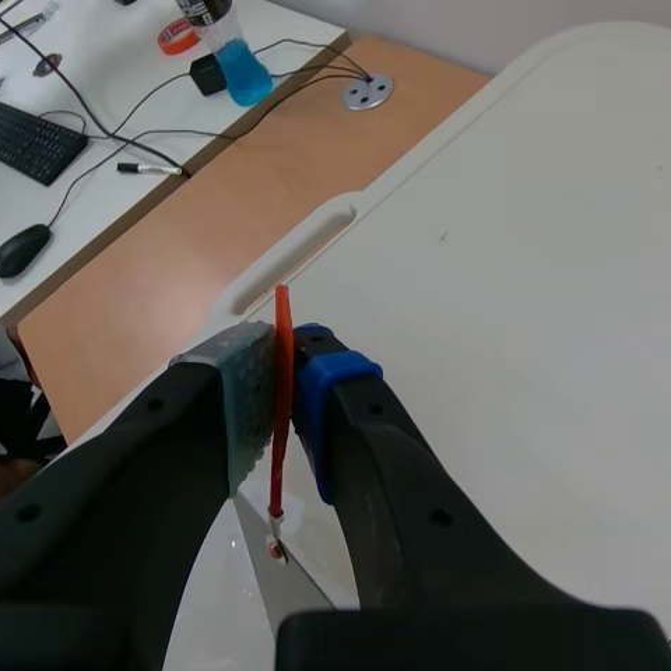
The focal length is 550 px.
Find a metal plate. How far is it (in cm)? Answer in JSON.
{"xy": [362, 94], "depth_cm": 78.2}
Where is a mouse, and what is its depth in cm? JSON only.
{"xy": [17, 252], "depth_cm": 83.1}
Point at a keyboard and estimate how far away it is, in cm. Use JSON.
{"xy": [39, 147], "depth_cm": 100.1}
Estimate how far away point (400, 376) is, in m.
0.288
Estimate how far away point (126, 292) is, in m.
0.741
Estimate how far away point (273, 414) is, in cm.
12.6
